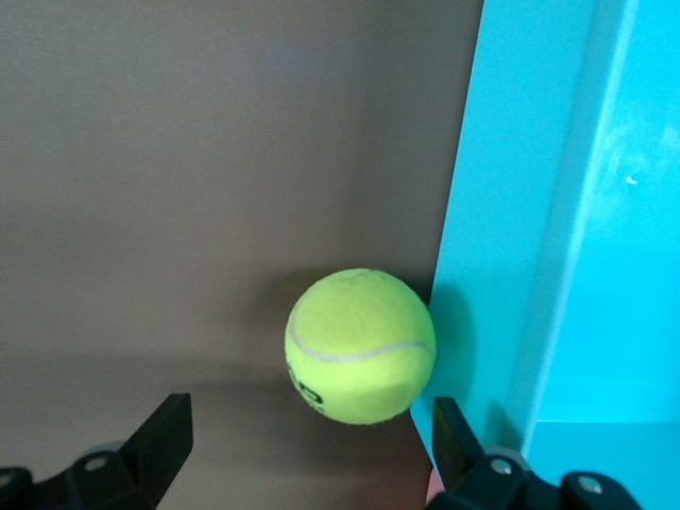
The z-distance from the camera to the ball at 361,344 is 0.157 metres.
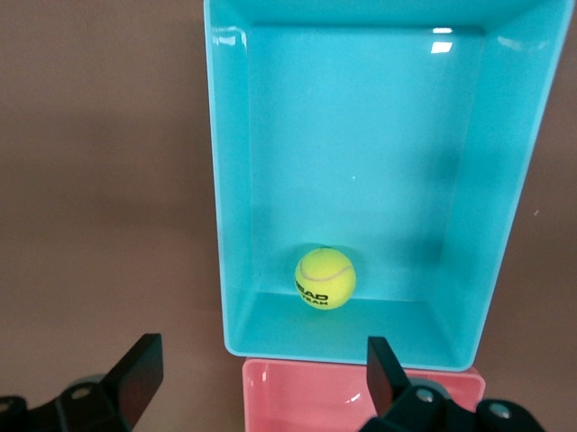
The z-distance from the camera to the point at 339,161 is 0.370 metres.
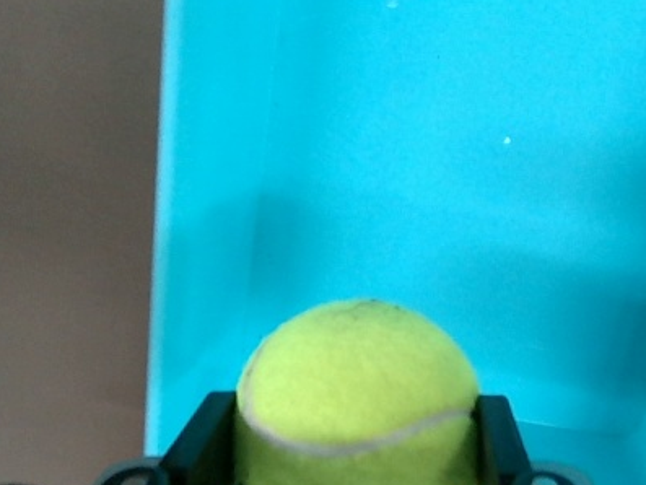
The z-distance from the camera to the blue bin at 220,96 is 0.232 metres.
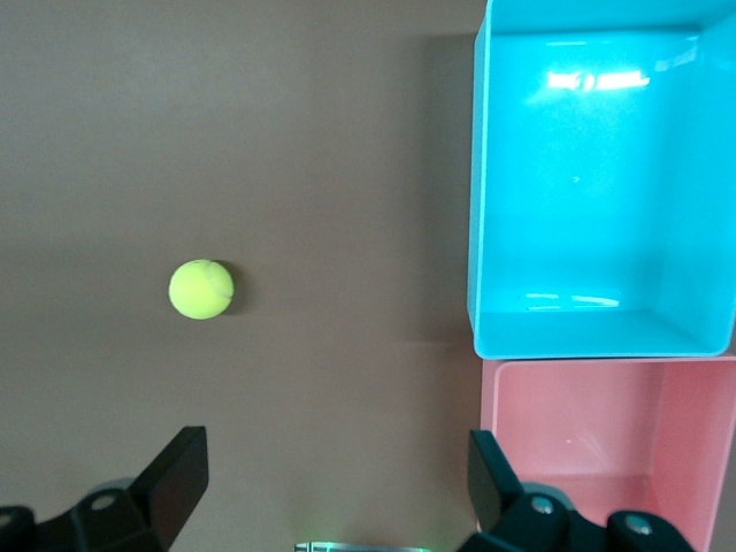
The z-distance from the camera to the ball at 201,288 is 0.482 metres.
